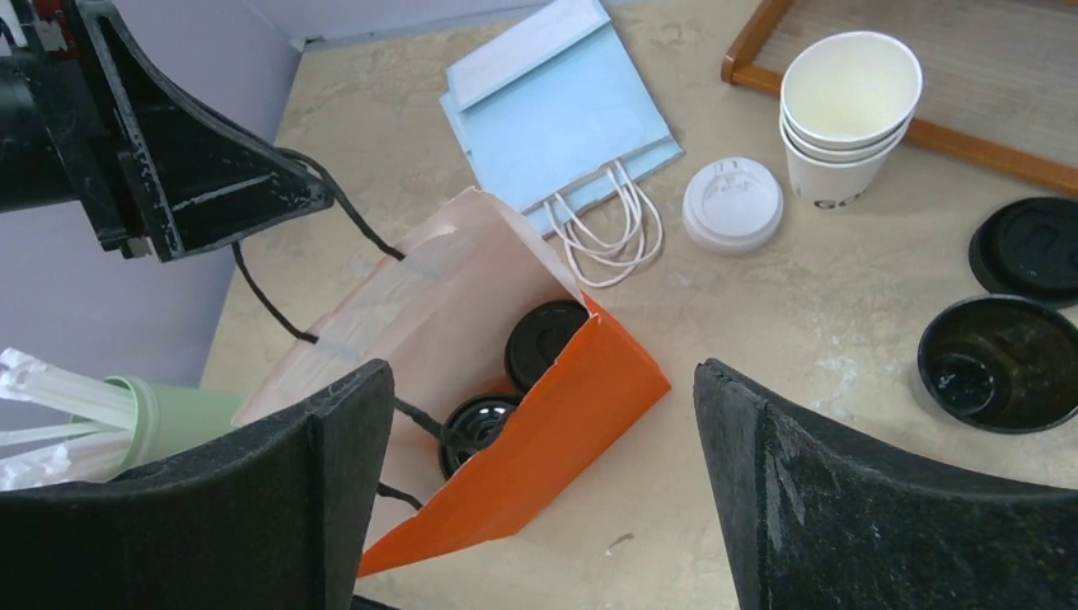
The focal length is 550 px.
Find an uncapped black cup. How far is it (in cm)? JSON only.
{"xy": [998, 362], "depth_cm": 37.6}
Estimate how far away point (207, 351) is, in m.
0.790
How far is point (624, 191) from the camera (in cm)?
57.1
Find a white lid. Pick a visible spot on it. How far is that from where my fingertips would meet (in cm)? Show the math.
Where the fingertips would meet: pixel (543, 370), depth ≈ 15.0 cm
White lid: pixel (734, 203), depth ≈ 50.4 cm
Forward = object depth - fingertip depth = 50.4 - 15.0 = 35.4 cm
Right of the fingertips ≈ 17.0 cm
Down from the fingertips ≈ -11.6 cm
Straight-line distance = sqrt(forward^2 + right^2 + down^2) = sqrt(35.4^2 + 17.0^2 + (-11.6)^2) = 40.9 cm
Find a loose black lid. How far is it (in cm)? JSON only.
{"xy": [1031, 248], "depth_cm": 41.5}
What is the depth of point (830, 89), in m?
0.387
